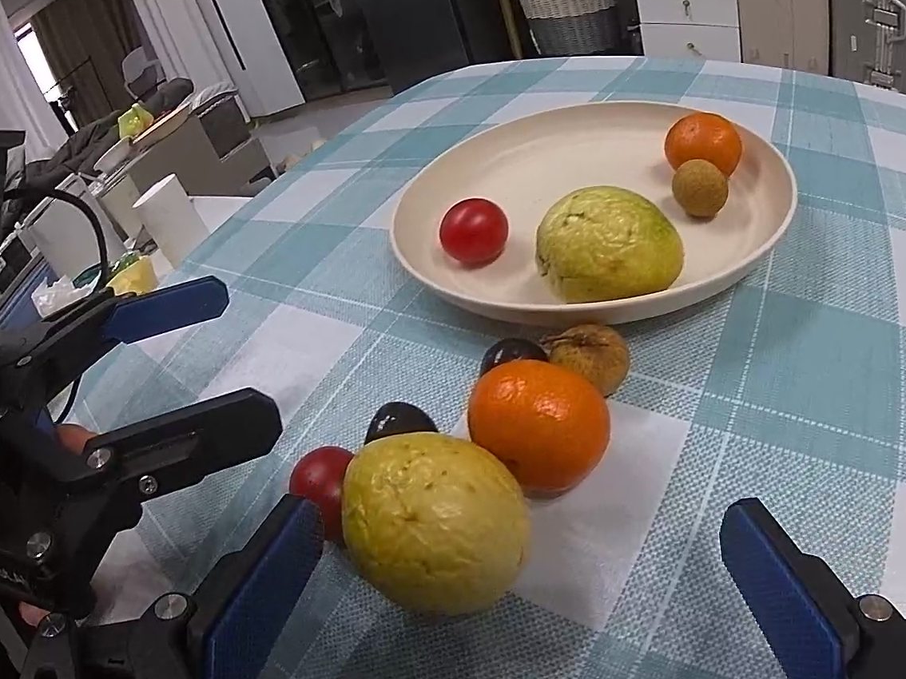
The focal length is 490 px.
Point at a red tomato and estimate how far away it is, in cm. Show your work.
Position in the image: (473, 228)
Edges: (459, 261), (489, 200)
Apparent size = √((489 - 459)² + (261 - 200)²) = 68 px
True size ≈ 3.3 cm
Depth = focal length × true size / apparent size = 490 × 3.3 / 68 = 23.8 cm
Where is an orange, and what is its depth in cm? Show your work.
Position in the image: (535, 416)
Edges: (488, 371), (592, 468)
Apparent size = √((592 - 488)² + (468 - 371)²) = 142 px
True size ≈ 4.1 cm
Depth = focal length × true size / apparent size = 490 × 4.1 / 142 = 14.1 cm
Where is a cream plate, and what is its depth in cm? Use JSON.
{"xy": [522, 164], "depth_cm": 29.6}
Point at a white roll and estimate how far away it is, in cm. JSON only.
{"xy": [162, 207], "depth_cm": 51.1}
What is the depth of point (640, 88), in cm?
37.9
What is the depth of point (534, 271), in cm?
22.6
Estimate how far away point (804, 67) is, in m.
1.217
